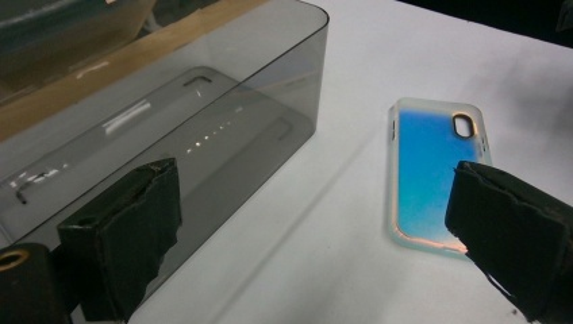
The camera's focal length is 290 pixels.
Checking: how far is the point at (522, 108) from my camera right now? (in mm) No need to be exact.
278 mm
Checking: how far is the point at (342, 277) from my camera right now? (in mm) No need to be exact.
182 mm
Checking: how far is the point at (39, 69) from my camera right now? (in mm) No need to be exact.
220 mm
Checking: how far is the point at (276, 131) from my camera right now? (in mm) No need to be exact.
203 mm
Checking: how far is the point at (473, 297) from my camera right now? (in mm) No need to be exact.
174 mm
Checking: how far is the point at (316, 112) from my camera right now? (in mm) No need to be exact.
242 mm
What's the camera's distance to the point at (320, 286)? (in mm) No need to be exact.
179 mm
how far the point at (320, 286) from the point at (522, 108)
(in mm) No need to be exact.
260 mm
